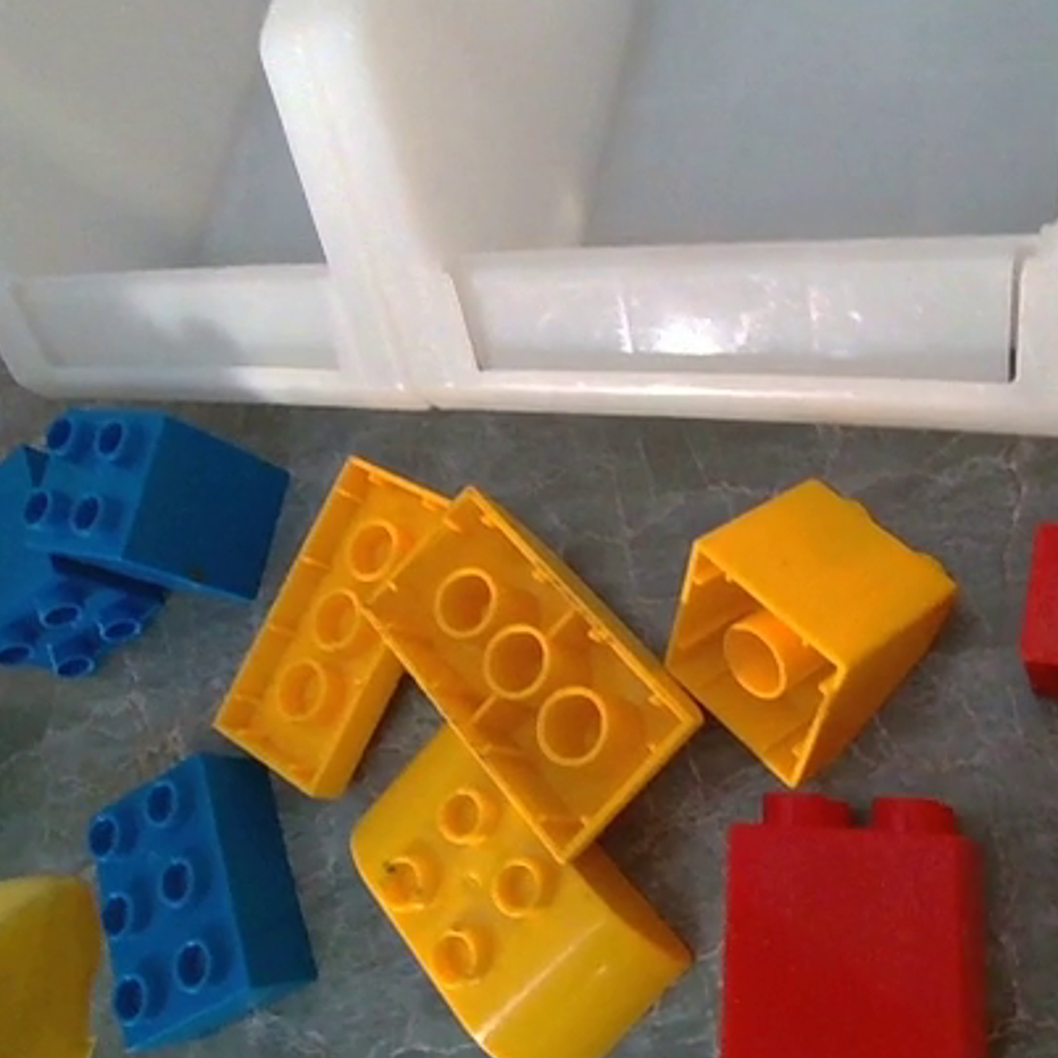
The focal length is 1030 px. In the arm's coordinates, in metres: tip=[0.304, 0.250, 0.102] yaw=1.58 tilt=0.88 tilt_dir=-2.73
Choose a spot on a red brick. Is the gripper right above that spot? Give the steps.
Red brick: at (856, 975)
Where the gripper would land: (792, 918)
Gap right in the image ≈ 0.008 m
Gap up in the image ≈ -0.007 m
Image right, in the arm's axes = (cos(yaw), sin(yaw)) = (cos(1.58), sin(1.58)) = (-0.009, 1.000)
Image up, in the arm's axes = (-sin(yaw), cos(yaw)) = (-1.000, -0.009)
Move = gap right × image right + gap up × image up = 0.008 × (-0.009, 1.000) + (-0.007) × (-1.000, -0.009) = (0.007, 0.008) m
Goal = tip + move = (0.304, 0.250) + (0.007, 0.008) = (0.311, 0.258) m
Distance to move = √(0.007² + 0.008²) = 0.011 m
Lined up (within 0.02 m)? 0.011 < 0.02, so yes
